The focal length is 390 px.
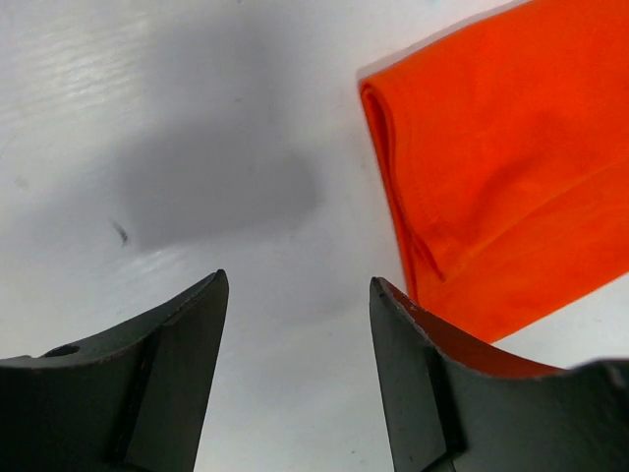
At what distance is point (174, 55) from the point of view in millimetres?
150

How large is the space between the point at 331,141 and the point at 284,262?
0.066m

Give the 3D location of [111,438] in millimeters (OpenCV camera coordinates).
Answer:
(-36, 36, 68)

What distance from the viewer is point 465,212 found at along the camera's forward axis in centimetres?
20.9

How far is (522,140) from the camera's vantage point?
8.38 inches

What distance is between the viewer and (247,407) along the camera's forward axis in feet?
0.767

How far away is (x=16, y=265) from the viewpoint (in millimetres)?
160

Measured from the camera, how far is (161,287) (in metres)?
0.186

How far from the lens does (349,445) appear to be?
281 millimetres

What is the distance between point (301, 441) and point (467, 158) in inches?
8.29

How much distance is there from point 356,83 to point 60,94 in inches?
4.78

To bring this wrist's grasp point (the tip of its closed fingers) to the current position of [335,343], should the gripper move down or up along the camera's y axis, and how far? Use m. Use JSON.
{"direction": "down", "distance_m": 0.047}

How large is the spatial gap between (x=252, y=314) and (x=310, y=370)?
6.0 cm

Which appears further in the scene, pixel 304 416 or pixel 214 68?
pixel 304 416

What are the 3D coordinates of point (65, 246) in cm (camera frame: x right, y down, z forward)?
(-10.6, 0.3, 16.4)

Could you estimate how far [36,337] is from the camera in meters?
0.175

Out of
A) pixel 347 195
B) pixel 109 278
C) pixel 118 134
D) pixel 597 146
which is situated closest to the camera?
pixel 118 134

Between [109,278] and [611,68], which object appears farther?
[611,68]

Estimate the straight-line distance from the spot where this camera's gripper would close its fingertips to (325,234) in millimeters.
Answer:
60

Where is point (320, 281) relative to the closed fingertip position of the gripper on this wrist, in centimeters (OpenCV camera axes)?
(1.0, 0.6, 6.6)

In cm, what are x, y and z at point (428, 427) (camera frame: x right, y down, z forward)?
(2.3, 3.7, 7.5)

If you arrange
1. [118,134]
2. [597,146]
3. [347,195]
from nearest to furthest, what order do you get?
1. [118,134]
2. [347,195]
3. [597,146]

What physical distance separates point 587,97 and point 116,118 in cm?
24.7

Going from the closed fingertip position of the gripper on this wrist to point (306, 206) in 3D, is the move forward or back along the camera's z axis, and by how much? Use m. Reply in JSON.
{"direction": "forward", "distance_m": 0.045}

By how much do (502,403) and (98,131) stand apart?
16.3 cm

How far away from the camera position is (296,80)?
16.9 cm
